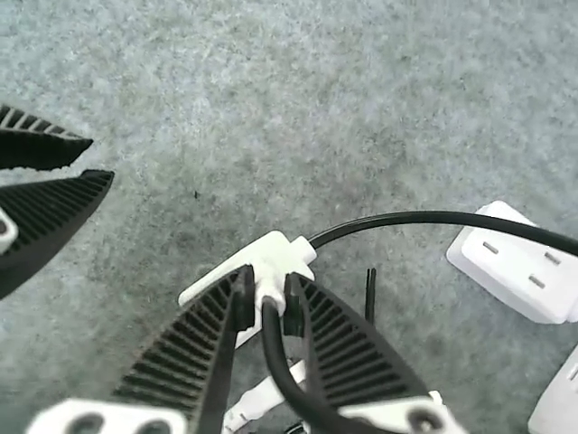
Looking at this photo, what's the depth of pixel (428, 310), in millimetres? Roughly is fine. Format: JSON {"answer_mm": 172}
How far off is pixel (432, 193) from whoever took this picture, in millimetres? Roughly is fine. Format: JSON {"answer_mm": 184}
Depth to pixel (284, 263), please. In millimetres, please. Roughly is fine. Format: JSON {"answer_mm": 150}
